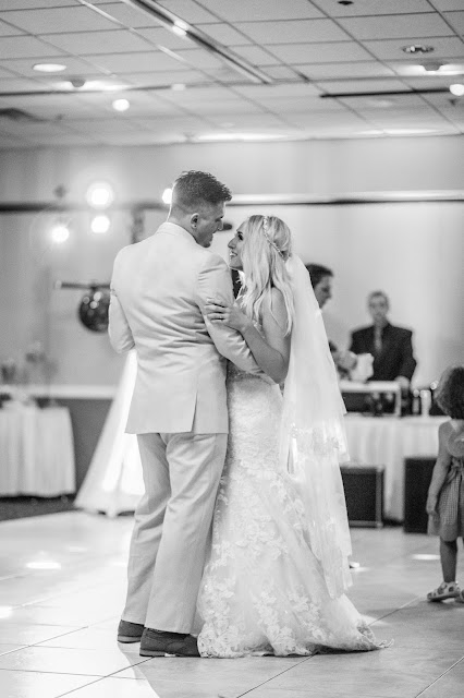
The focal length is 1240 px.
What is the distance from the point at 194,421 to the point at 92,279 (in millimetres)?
7428

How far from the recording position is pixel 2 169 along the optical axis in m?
11.6

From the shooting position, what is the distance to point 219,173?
35.8 feet

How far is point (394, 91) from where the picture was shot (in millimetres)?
8852

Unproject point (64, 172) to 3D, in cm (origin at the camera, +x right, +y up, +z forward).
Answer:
(-154, 162, 1143)

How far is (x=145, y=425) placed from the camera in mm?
4188

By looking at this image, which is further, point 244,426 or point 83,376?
point 83,376

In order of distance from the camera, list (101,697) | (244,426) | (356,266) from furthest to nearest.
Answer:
(356,266) → (244,426) → (101,697)

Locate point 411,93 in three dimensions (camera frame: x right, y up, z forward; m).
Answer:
(1.28, 1.82, 8.86)

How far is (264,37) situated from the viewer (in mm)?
7531

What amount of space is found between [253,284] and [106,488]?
5.25 metres

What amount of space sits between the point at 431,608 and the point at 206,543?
1.50 m

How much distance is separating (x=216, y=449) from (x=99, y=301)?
275 inches

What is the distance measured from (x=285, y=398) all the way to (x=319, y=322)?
32 cm

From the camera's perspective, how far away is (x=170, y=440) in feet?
13.8

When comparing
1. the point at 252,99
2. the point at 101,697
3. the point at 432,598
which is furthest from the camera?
the point at 252,99

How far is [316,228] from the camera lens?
11.0m

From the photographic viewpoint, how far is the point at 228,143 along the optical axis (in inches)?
431

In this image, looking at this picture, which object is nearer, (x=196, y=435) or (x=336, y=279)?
(x=196, y=435)

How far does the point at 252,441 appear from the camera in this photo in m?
4.29

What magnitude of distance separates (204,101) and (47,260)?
2.89 metres

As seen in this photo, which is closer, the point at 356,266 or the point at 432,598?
the point at 432,598

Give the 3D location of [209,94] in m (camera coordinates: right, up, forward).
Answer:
(-0.16, 1.85, 9.03)
